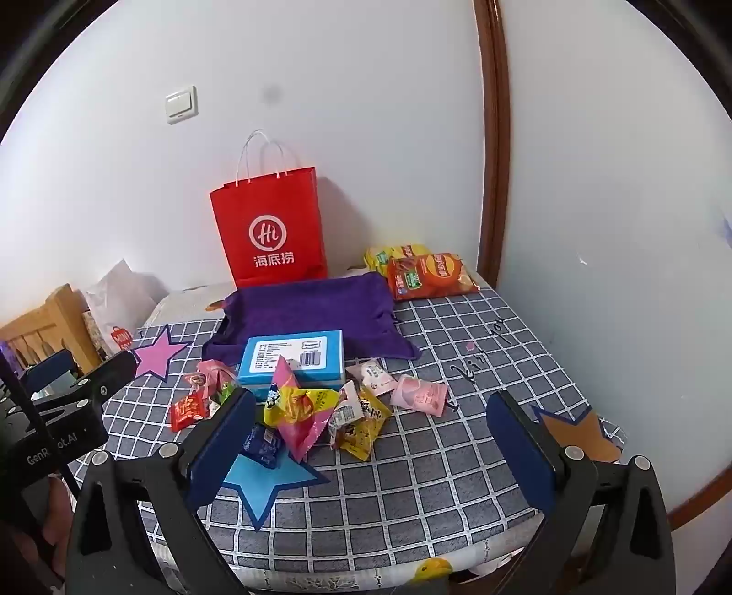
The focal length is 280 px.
To grasp the pink packet at [412, 393], what opening width is needed?
Answer: About 4.4 centimetres, judging by the image.
